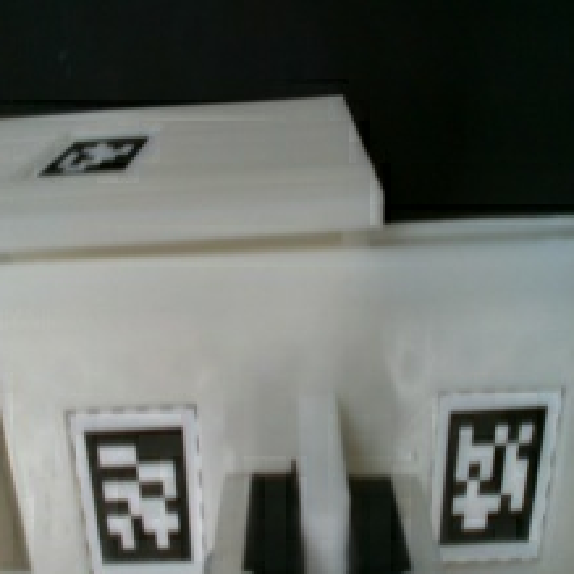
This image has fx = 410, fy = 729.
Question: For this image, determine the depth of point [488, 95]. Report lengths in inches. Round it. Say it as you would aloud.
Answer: five inches

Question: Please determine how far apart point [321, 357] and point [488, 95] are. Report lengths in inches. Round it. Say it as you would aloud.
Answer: three inches

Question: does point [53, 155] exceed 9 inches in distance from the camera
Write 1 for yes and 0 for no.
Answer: 0

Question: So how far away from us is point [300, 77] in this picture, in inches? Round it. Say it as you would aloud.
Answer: five inches

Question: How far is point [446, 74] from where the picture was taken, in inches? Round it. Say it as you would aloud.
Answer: five inches

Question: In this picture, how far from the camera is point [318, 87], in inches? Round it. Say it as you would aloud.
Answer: five inches

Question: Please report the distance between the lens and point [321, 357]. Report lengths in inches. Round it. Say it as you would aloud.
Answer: four inches

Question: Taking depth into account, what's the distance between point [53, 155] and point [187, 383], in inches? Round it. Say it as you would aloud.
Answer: two inches

